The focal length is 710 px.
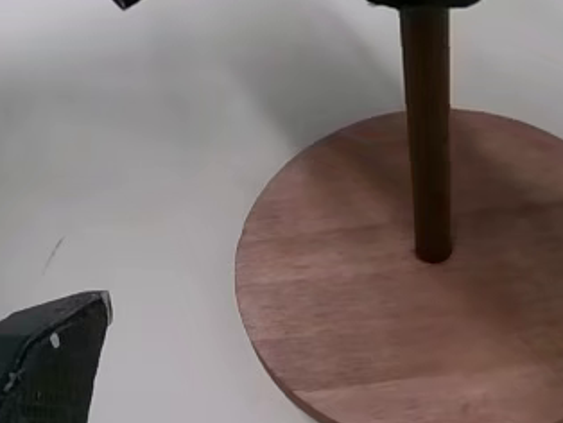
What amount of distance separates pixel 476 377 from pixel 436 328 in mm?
20

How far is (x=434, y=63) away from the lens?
17.0 cm

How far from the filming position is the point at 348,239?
24.9cm

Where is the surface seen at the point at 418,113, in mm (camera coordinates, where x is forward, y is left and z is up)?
(183, -35, 25)

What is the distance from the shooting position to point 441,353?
0.714ft

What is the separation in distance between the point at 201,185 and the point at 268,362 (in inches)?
3.82

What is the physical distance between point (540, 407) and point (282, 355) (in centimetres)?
7.9

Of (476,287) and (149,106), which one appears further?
(149,106)

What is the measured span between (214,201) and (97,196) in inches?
2.04

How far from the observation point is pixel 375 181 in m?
0.264

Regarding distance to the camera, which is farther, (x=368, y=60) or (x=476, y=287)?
(x=368, y=60)

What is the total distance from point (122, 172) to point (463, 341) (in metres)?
0.163

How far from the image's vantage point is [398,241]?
0.807ft

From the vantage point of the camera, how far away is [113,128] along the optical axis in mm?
325

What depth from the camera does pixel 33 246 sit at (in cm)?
28.8

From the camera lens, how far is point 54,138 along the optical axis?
327 millimetres

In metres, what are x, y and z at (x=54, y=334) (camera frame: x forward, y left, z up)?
(0.079, 0.026, -0.014)

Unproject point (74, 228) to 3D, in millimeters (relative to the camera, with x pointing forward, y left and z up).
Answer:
(290, 85, -7)

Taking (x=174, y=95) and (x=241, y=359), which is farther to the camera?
(x=174, y=95)

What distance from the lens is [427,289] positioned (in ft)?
0.762

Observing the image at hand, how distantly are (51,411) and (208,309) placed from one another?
17.9cm
